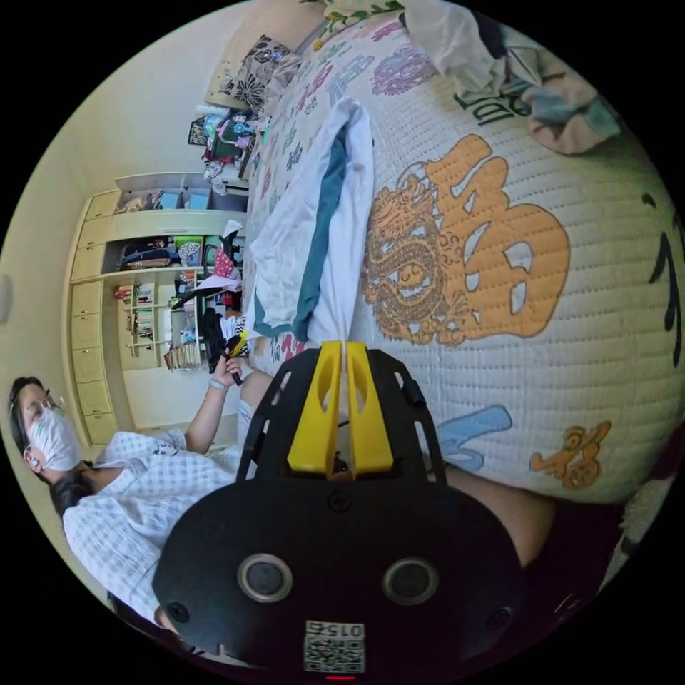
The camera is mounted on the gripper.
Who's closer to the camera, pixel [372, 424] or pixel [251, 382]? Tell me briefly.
pixel [372, 424]
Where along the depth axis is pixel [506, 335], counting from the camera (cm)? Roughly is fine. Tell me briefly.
About 9 cm from the camera.
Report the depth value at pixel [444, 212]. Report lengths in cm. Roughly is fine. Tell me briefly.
Somewhere near 11 cm.
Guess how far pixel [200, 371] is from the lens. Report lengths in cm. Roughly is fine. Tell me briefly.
About 227 cm from the camera.
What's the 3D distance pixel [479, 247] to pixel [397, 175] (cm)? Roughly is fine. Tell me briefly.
They're about 10 cm apart.
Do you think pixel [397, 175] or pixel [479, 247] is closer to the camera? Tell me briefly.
Pixel [479, 247], I think.
